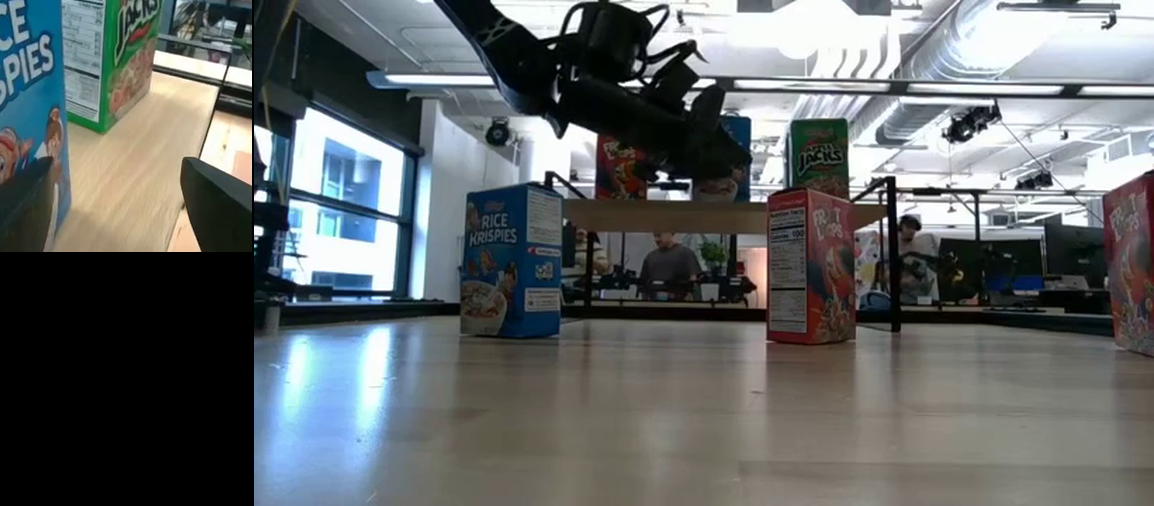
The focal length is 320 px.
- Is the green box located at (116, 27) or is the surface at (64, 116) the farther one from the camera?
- the green box located at (116, 27)
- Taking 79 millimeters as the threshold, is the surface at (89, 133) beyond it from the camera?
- yes
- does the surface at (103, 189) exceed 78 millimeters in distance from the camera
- yes
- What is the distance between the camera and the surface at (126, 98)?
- approximately 208 millimeters
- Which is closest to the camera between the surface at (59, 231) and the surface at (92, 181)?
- the surface at (59, 231)
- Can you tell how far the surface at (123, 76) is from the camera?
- approximately 191 millimeters
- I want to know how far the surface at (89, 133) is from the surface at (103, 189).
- approximately 46 millimeters
